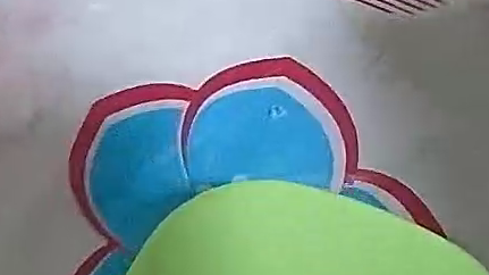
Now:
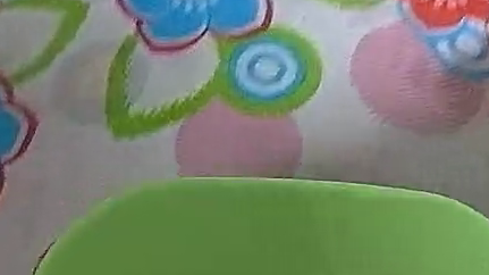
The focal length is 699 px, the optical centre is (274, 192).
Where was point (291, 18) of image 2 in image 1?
out of view
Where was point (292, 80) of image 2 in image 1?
out of view
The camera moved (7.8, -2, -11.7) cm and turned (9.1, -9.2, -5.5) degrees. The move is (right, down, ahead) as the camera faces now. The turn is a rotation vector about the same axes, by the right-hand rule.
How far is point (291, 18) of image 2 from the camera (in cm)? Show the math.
Same point in image 1: out of view, so can't triangulate
Depth by eye ≈ 33.3 cm
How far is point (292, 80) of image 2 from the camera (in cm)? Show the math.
Same point in image 1: out of view, so can't triangulate
Depth by eye ≈ 31.6 cm
